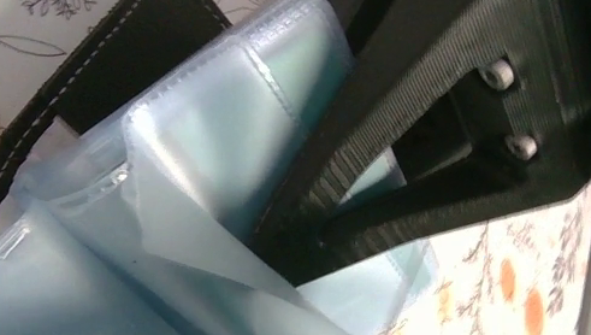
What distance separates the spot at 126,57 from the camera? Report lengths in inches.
4.9 in.
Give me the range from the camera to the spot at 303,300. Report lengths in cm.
12.4 cm.
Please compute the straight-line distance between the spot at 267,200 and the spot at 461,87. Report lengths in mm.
48 mm.
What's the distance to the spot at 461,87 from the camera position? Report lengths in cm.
11.2 cm.
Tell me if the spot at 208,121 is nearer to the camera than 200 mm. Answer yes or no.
Yes.
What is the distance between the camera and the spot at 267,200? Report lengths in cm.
10.9 cm.
